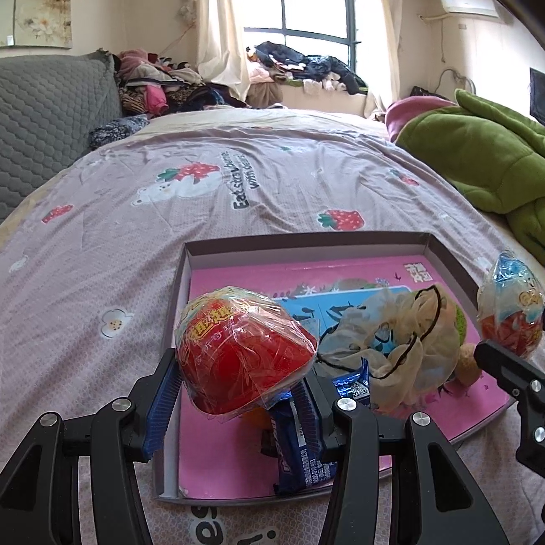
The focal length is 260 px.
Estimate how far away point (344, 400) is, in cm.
7.6
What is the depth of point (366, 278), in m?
0.243
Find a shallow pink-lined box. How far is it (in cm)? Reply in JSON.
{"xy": [447, 260], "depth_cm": 22.9}
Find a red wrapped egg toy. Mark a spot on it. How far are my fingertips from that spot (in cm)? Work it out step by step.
Where the fingertips would meet: at (236, 354), depth ≈ 13.1 cm
Red wrapped egg toy: at (243, 361), depth ≈ 8.2 cm
Forward = object depth − fingertip depth = 8.2 − 13.1 = -4.9 cm
Right of the fingertips ≈ 0.2 cm
Down from the fingertips ≈ -1.1 cm
Total distance = √(forward² + right² + down²) = √((-4.9)² + 0.2² + (-1.1)²) = 5.0 cm
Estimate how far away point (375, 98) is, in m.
1.910
